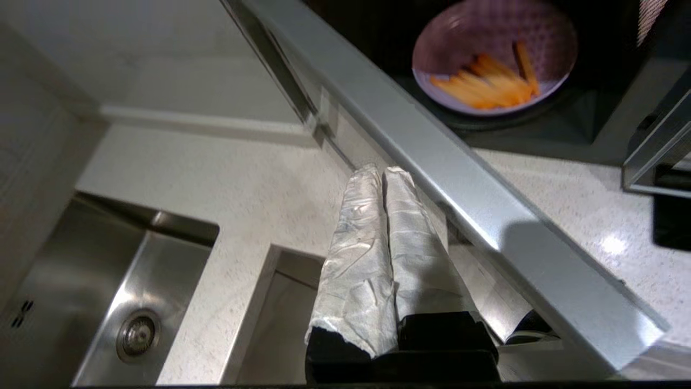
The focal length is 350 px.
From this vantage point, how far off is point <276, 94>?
49.9 cm.
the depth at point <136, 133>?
74.7 cm.
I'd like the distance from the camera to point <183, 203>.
63.4 cm.
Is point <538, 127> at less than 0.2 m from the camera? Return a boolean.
False
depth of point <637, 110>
32.6 cm.
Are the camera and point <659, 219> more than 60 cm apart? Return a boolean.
False
